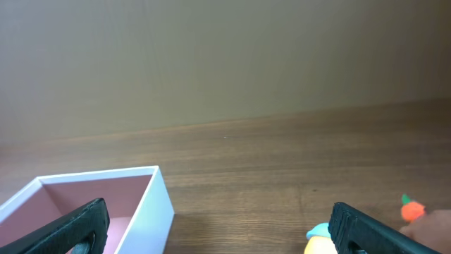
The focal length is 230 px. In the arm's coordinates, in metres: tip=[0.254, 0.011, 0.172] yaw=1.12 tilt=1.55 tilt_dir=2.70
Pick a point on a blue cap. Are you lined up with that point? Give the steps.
Blue cap: at (320, 231)
Where the gripper would land if lowered vertically: below the image
Offset right in the image ≈ 0.080 m
Offset up in the image ≈ 0.098 m
Image right, in the arm's axes = (cos(yaw), sin(yaw)) = (cos(1.12), sin(1.12)) = (0.436, 0.900)
Image up, in the arm's axes = (-sin(yaw), cos(yaw)) = (-0.900, 0.436)
Move = offset right × image right + offset up × image up = 0.080 × (0.436, 0.900) + 0.098 × (-0.900, 0.436) = (-0.053, 0.115) m
Target = tip + move = (0.254, 0.011) + (-0.053, 0.115) = (0.201, 0.126) m
Length of the move = √((-0.053)² + 0.115²) = 0.127 m
Lined up (within 0.02 m)? 0.127 ≥ 0.02, so no
